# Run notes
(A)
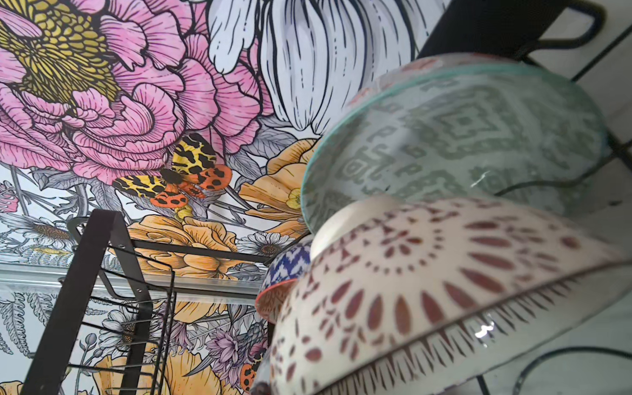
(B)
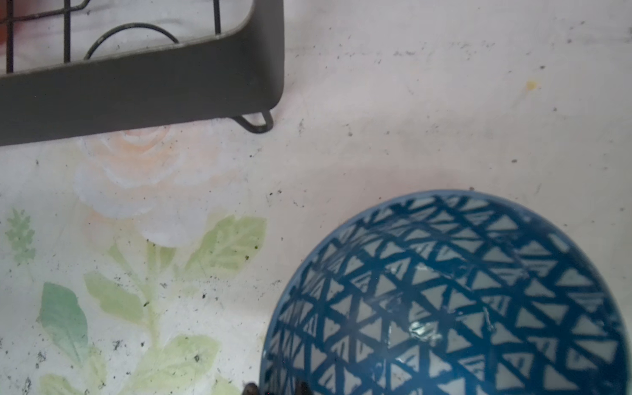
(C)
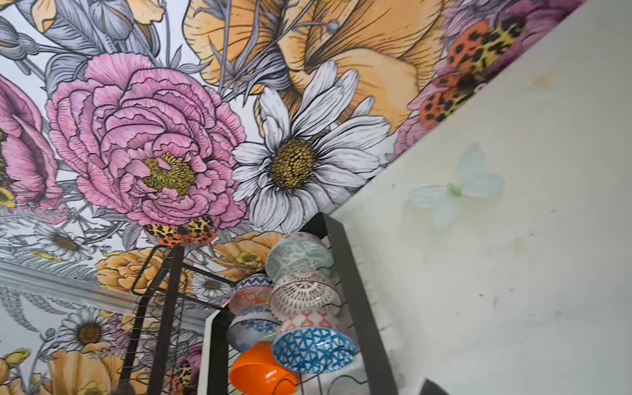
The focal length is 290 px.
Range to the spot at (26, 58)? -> 13.8 inches
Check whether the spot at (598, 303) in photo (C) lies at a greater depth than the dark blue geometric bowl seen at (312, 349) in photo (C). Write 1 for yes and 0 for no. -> 0
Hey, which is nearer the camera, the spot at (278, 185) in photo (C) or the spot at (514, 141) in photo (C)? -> The spot at (514, 141) in photo (C)
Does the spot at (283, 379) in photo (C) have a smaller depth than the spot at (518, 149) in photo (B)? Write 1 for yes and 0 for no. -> 0
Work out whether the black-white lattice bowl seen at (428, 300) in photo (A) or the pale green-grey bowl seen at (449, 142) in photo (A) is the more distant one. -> The pale green-grey bowl
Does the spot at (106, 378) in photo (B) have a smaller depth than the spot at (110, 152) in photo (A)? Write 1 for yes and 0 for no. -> 1
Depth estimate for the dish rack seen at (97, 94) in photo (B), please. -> 4.3 inches
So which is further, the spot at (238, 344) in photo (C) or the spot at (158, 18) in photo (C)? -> The spot at (238, 344) in photo (C)
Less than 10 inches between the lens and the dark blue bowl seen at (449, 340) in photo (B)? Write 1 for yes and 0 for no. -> 1
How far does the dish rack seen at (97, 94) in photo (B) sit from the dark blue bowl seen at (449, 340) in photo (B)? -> 7.1 inches
